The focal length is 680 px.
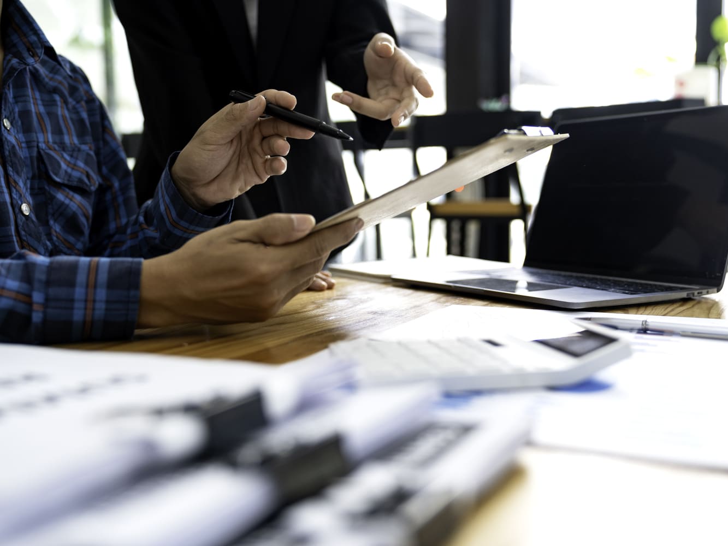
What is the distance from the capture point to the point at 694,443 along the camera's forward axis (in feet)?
1.12

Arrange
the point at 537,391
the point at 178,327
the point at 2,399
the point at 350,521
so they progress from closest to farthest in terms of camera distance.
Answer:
the point at 350,521
the point at 2,399
the point at 537,391
the point at 178,327

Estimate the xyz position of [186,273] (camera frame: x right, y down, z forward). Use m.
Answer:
(-0.15, 0.00, 0.57)

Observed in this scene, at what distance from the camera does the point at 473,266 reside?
3.53 feet

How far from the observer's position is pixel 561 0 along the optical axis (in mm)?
3879

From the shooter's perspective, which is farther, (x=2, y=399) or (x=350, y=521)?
(x=2, y=399)

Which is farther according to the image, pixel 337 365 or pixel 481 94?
pixel 481 94

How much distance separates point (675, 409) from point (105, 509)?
0.32 m

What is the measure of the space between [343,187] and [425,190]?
0.75 meters

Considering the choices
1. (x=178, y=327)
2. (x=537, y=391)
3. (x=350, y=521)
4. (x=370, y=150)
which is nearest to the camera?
(x=350, y=521)

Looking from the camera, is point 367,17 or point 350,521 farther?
point 367,17

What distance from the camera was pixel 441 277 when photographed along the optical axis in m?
0.94

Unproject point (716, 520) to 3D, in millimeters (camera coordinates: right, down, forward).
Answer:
(138, 97, 267)

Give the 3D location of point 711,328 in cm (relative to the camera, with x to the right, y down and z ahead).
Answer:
(30, 5, 59)

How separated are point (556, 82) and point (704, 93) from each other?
4.09 ft

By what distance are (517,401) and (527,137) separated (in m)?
0.30

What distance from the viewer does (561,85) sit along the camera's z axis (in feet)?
12.6

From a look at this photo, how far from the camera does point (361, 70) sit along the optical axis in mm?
1136

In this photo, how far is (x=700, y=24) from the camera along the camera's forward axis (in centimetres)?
335

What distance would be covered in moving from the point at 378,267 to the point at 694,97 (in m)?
2.12

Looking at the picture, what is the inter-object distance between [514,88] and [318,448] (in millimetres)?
4204

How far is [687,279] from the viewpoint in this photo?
2.75ft

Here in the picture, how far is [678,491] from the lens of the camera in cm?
29
